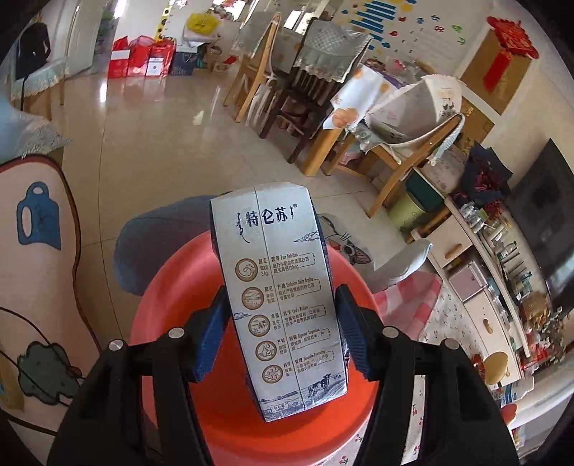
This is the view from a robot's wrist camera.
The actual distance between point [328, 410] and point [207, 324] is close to 0.18 metres.
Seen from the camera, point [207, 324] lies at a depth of 0.08 metres.
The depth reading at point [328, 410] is 0.16 metres.
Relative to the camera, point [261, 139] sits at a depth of 1.47 metres.
